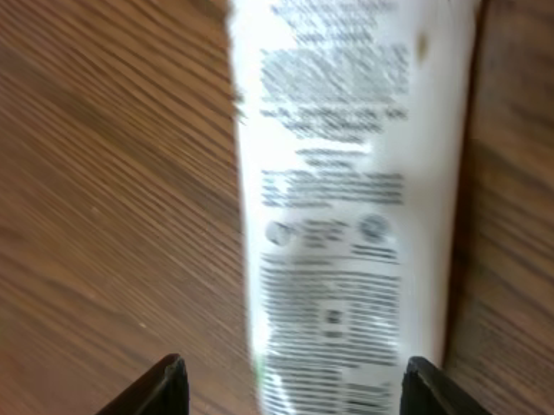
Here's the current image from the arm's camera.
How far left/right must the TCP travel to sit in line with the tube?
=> That's 14mm right.
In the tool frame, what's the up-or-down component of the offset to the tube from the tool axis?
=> 65mm up in the wrist view.
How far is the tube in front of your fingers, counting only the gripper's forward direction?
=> Estimated 50mm.
